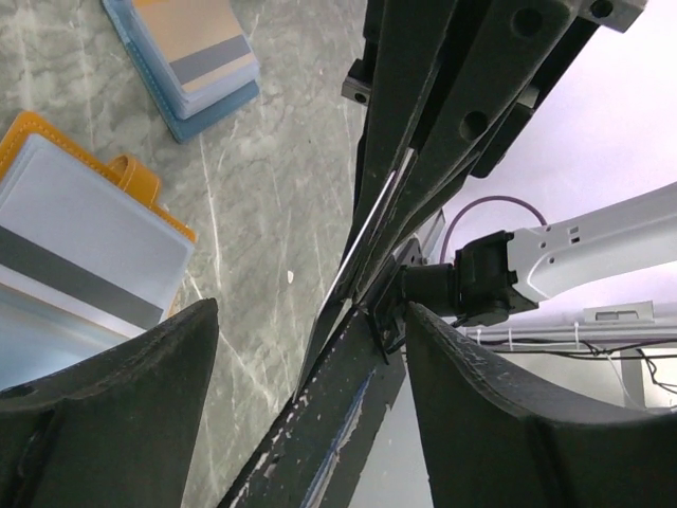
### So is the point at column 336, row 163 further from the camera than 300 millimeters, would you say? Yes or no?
Yes

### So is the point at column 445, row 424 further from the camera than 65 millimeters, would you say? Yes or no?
Yes

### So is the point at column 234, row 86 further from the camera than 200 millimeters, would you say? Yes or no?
Yes

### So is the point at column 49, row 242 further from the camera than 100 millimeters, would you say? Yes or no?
Yes

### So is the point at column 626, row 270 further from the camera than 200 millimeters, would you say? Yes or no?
Yes

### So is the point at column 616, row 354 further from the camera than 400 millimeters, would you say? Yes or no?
Yes

